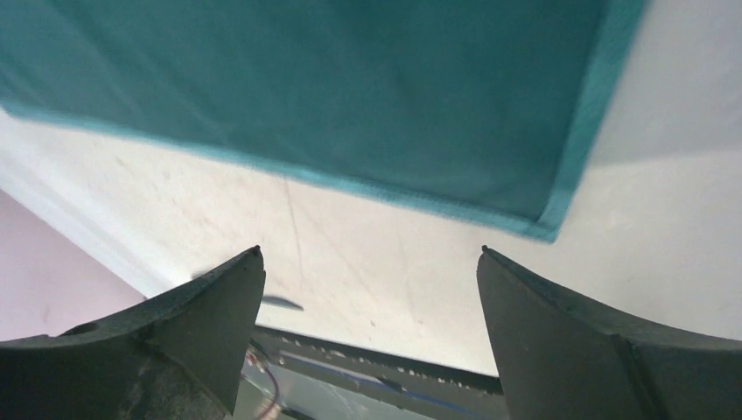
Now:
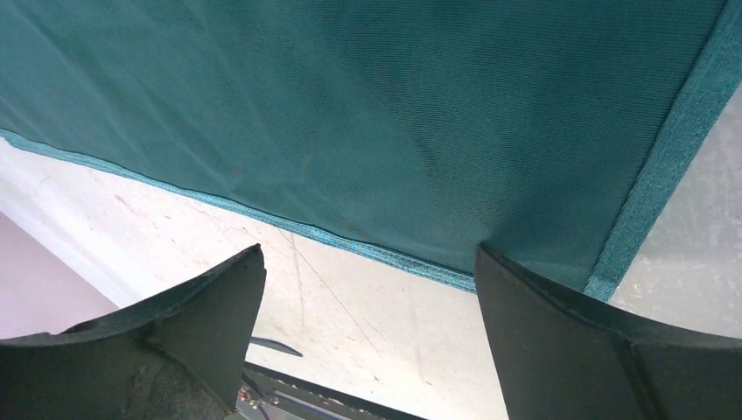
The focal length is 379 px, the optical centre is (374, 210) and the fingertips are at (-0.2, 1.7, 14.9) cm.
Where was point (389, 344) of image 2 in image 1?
[382, 285]
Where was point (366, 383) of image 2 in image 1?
[363, 330]
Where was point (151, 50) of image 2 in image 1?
out of view
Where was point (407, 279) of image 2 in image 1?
[393, 211]
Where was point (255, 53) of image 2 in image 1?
out of view
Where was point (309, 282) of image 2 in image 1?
[304, 228]
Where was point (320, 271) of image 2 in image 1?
[314, 214]
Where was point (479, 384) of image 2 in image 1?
[465, 315]
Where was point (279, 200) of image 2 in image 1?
[271, 143]
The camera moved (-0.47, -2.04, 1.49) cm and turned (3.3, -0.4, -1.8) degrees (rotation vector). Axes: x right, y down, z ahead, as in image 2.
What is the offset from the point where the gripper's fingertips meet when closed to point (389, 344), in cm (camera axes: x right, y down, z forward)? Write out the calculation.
Match in image 1: (382, 285)
Lens distortion: small
Without the rotation = (382, 285) rotated by (-3.3, 0.4, 1.8) degrees = (382, 308)
Parallax in y = 308 - 344 = -36 px
Pixels from centre = 308 - 210 = 98 px
Depth = (focal length * move down - pixels from centre * move ahead) / parallax = (379 * (-2.04) - 98 * 1.49) / (-36) = (-773.16 - 146.02) / (-36) = -919.18 / (-36) = 25.5 cm
Right of the camera = (x - centre x) * depth / focal length = (389 - 374) * 25.5 / 379 = 1.0 cm
Down from the camera = (y - centre y) * depth / focal length = (344 - 210) * 25.5 / 379 = 9.0 cm
Offset = (right, down, depth) - fingertips = (1.0, 9.0, 25.5) - (-0.2, 1.7, 14.9) = (1.2, 7.3, 10.6) cm
Would closing now pinch that exact spot? no
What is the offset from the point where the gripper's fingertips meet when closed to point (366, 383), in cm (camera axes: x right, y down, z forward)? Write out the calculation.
Match in image 1: (363, 330)
Lens distortion: small
Without the rotation = (363, 330) rotated by (-3.3, 0.4, 1.8) degrees = (361, 354)
Parallax in y = 354 - 383 = -29 px
Pixels from centre = 354 - 210 = 144 px
Depth = (focal length * move down - pixels from centre * move ahead) / parallax = (379 * (-2.04) - 144 * 1.49) / (-29) = (-773.16 - 214.56) / (-29) = -987.72 / (-29) = 34.1 cm
Right of the camera = (x - centre x) * depth / focal length = (366 - 374) * 34.1 / 379 = -0.7 cm
Down from the camera = (y - centre y) * depth / focal length = (383 - 210) * 34.1 / 379 = 15.6 cm
Offset = (right, down, depth) - fingertips = (-0.7, 15.6, 34.1) - (-0.2, 1.7, 14.9) = (-0.5, 13.9, 19.2) cm
Would closing now pinch that exact spot? no
